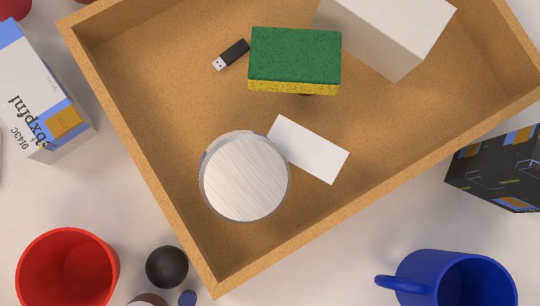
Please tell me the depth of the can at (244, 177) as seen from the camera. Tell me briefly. 49.3 centimeters, roughly.
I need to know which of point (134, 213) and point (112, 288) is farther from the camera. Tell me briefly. Point (134, 213) lies farther out.
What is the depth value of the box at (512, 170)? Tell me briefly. About 46.1 centimeters.
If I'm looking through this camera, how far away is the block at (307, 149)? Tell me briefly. Close to 52.9 centimeters.
